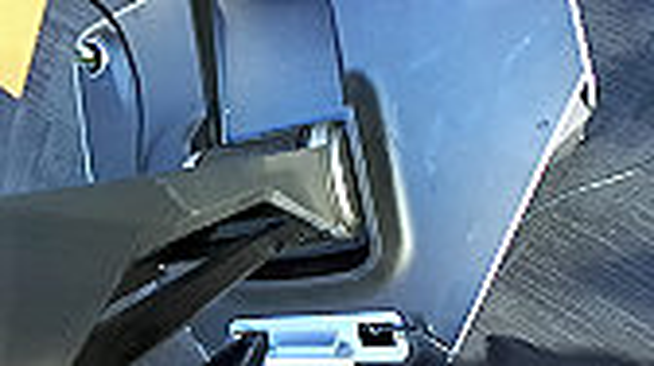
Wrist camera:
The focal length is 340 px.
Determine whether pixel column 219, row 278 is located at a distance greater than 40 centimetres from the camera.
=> no
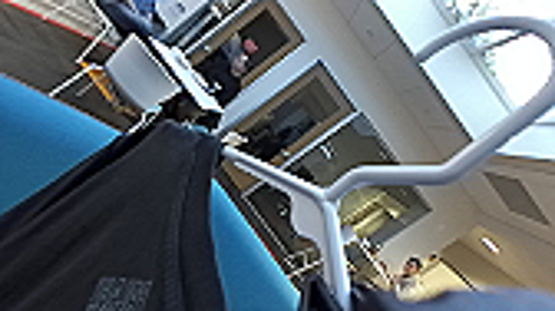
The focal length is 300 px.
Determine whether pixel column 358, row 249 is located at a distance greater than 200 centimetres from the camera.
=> yes
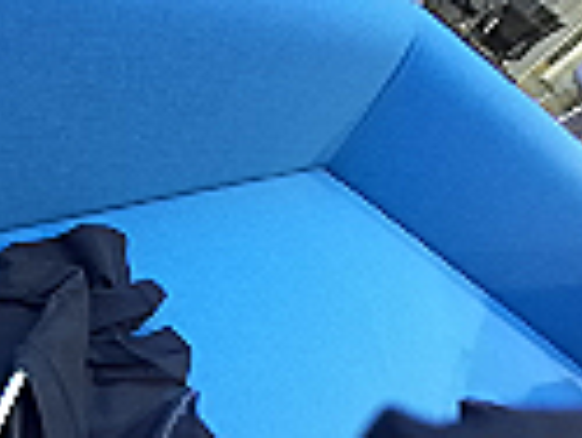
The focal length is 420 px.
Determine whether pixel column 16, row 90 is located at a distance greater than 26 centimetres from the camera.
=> yes
